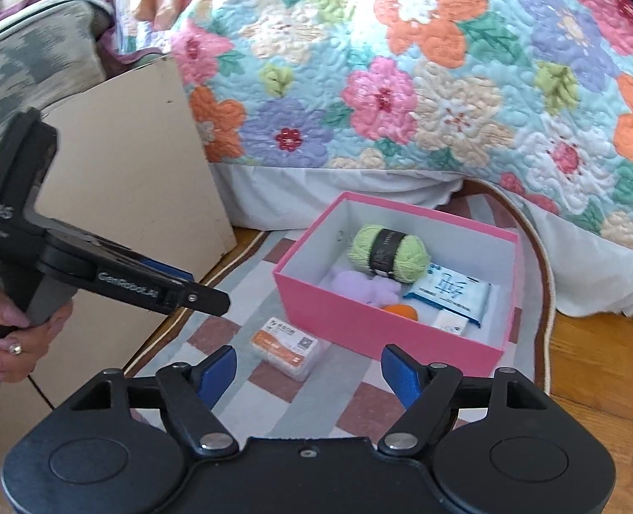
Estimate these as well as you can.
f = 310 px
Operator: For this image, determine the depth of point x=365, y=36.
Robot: 416 mm
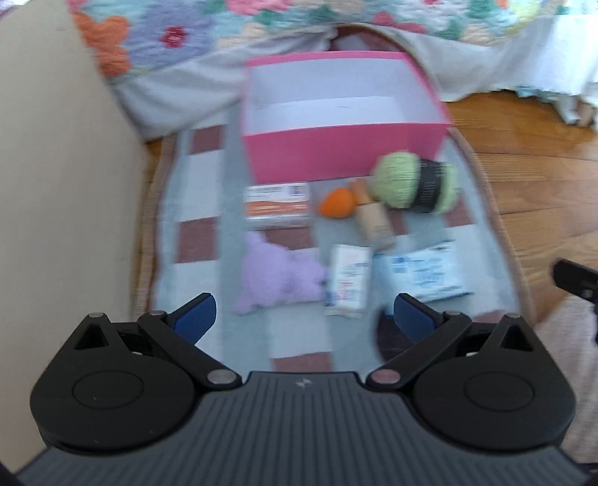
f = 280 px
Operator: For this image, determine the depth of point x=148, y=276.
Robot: 364 mm
